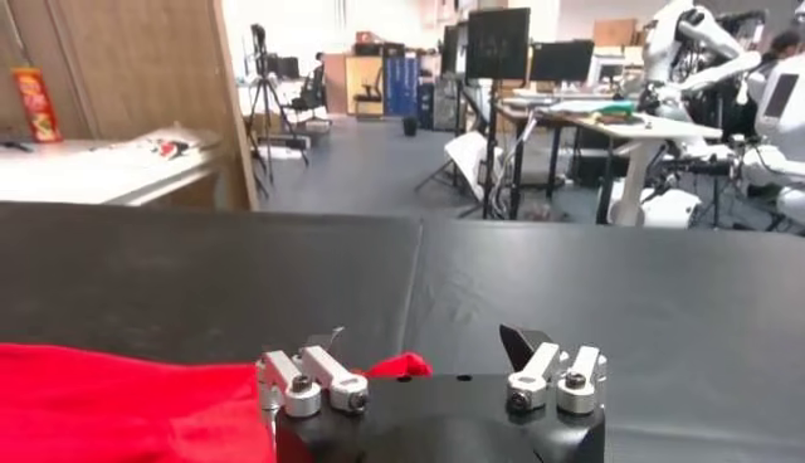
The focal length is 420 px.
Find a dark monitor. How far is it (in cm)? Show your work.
Pixel: (562, 58)
Edges: (562, 42), (562, 81)
Size in the image = 81 - 42 = 39 px
Real size ≈ 31.9 cm
Depth = focal length · real size / size in the image = 420 · 31.9 / 39 = 343.5 cm
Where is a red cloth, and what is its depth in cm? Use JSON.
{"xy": [93, 407], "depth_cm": 27.3}
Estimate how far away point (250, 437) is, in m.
0.251
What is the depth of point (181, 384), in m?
0.287
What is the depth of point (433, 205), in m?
3.215
